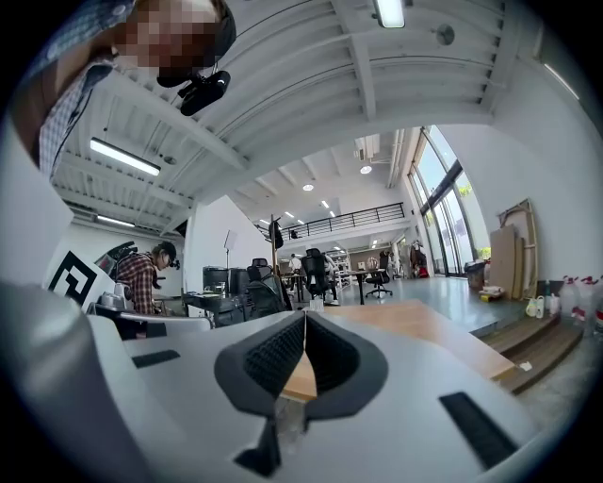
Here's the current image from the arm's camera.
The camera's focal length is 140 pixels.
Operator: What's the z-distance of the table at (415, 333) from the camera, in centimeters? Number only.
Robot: 48.3
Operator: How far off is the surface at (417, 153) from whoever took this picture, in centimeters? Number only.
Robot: 360.6
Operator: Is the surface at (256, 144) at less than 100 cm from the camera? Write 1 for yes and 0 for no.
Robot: 0
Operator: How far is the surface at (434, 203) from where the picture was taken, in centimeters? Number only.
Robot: 357.3
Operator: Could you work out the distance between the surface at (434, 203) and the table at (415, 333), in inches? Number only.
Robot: 198.5
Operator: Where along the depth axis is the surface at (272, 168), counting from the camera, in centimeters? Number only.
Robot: 199.7
